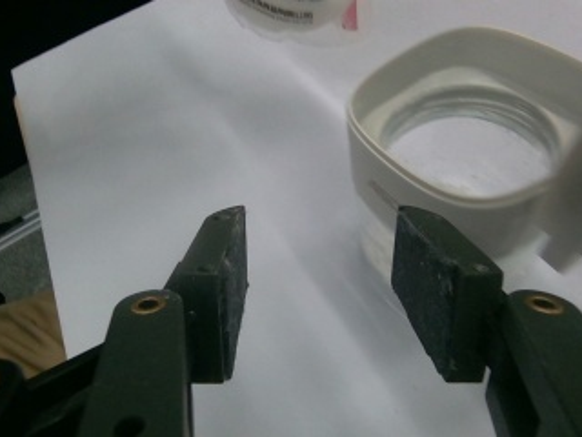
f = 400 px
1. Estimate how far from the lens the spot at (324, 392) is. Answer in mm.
185 millimeters
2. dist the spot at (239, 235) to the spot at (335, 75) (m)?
0.252 meters
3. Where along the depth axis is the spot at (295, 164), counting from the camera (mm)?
271 millimeters
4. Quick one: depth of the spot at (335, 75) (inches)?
12.4 inches
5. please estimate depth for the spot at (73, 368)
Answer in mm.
64 millimeters
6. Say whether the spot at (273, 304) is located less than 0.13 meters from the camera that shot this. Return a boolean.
False
